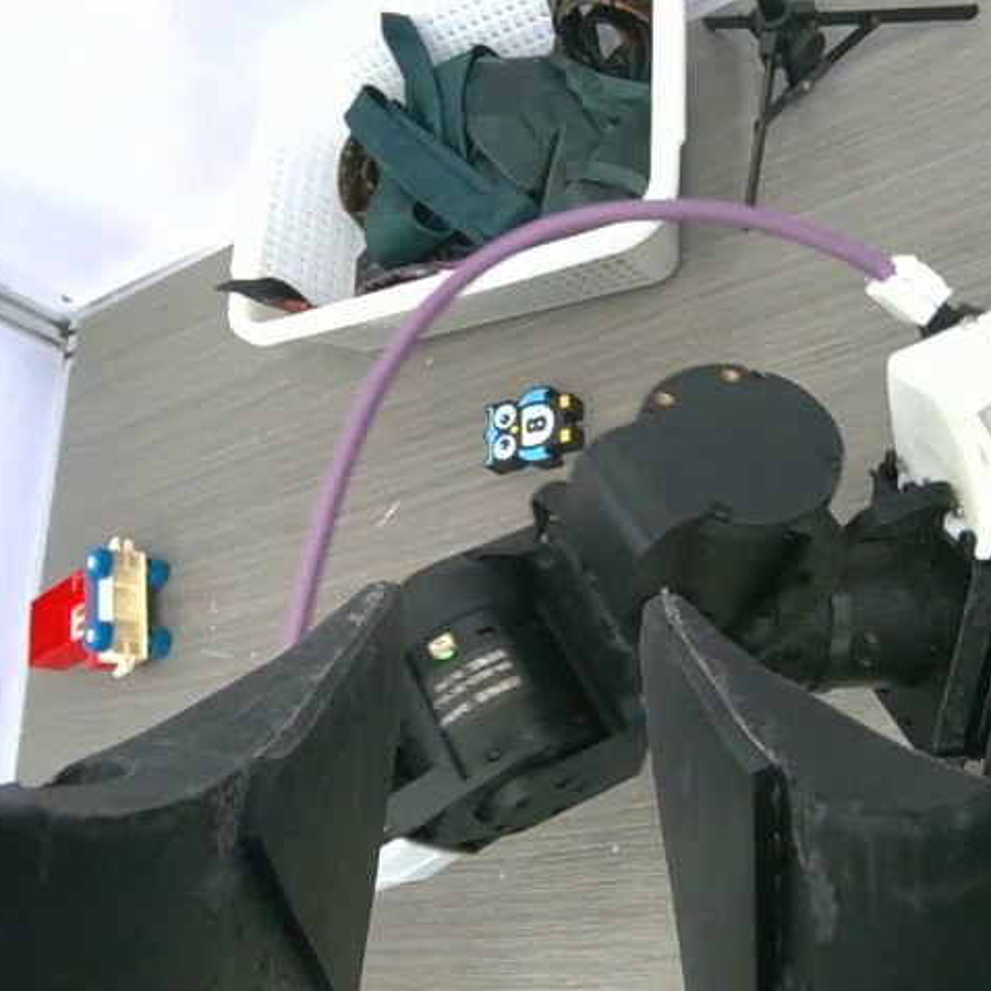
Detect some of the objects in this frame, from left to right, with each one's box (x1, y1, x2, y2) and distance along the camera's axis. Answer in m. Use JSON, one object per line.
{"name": "red toy", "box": [29, 570, 87, 670], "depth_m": 0.776}
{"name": "red toy truck", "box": [29, 537, 172, 678], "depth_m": 0.730}
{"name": "dark green fabric bag", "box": [344, 15, 651, 270], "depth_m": 0.639}

